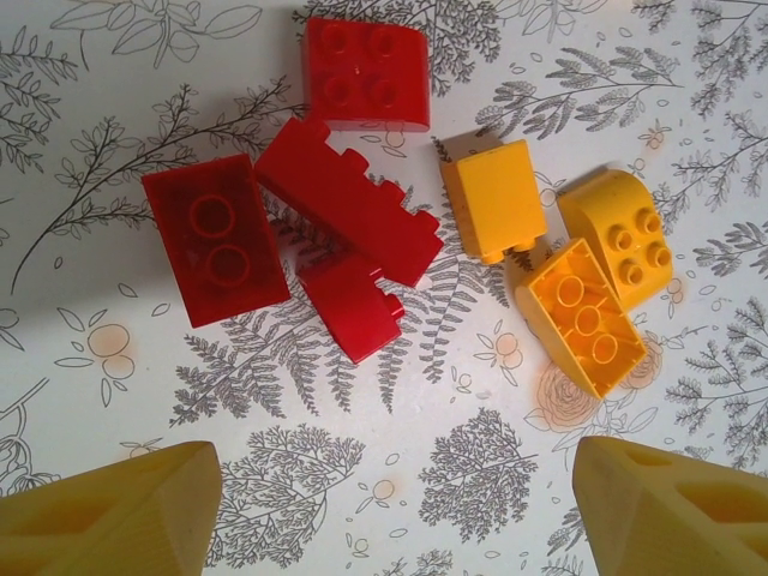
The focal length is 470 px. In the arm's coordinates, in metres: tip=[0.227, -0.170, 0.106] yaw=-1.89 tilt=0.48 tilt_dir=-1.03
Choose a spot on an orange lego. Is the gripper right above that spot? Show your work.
Orange lego: pixel (569, 305)
Where the gripper would land: (318, 357)
Gap right in the image ≈ 0.098 m
Gap up in the image ≈ 0.018 m
Image right, in the arm's axes = (cos(yaw), sin(yaw)) = (cos(-1.89), sin(-1.89)) = (-0.314, -0.949)
Image up, in the arm's axes = (-sin(yaw), cos(yaw)) = (0.949, -0.314)
Move = gap right × image right + gap up × image up = 0.098 × (-0.314, -0.949) + 0.018 × (0.949, -0.314) = (-0.014, -0.099) m
Goal = tip + move = (0.227, -0.170) + (-0.014, -0.099) = (0.213, -0.269) m
Distance to move = √((-0.014)² + (-0.099)²) = 0.100 m
Lined up (within 0.02 m)? 0.100 ≥ 0.02, so no
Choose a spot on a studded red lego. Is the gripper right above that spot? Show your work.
Studded red lego: pixel (207, 204)
Where the gripper would land: (318, 357)
Gap right in the image ≈ -0.037 m
Gap up in the image ≈ 0.057 m
Image right, in the arm's axes = (cos(yaw), sin(yaw)) = (cos(-1.89), sin(-1.89)) = (-0.314, -0.949)
Image up, in the arm's axes = (-sin(yaw), cos(yaw)) = (0.949, -0.314)
Move = gap right × image right + gap up × image up = -0.037 × (-0.314, -0.949) + 0.057 × (0.949, -0.314) = (0.066, 0.017) m
Goal = tip + move = (0.227, -0.170) + (0.066, 0.017) = (0.293, -0.153) m
Distance to move = √(0.066² + 0.017²) = 0.068 m
Lined up (within 0.02 m)? 0.068 ≥ 0.02, so no
